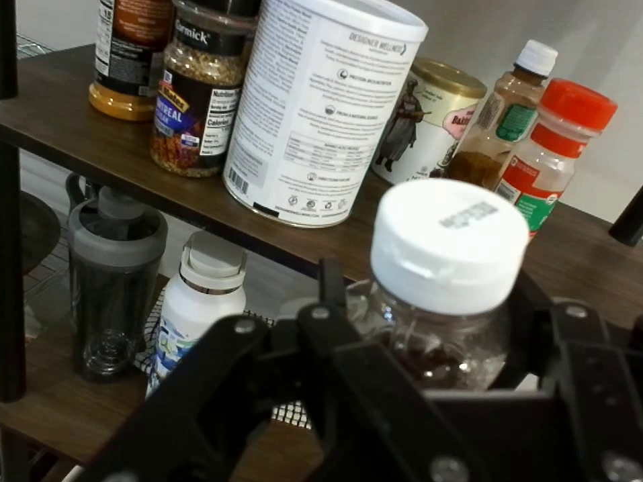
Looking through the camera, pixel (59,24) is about 73 cm away.
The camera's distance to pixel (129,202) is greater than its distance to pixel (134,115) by 10 cm.
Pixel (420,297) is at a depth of 13 cm.
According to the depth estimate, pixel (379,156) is 44 cm from the camera.
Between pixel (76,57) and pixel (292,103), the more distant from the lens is pixel (76,57).
